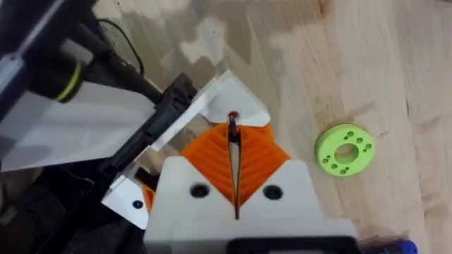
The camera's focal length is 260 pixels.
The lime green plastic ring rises 2.1 cm from the tabletop.
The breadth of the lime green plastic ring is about 8.5 cm.
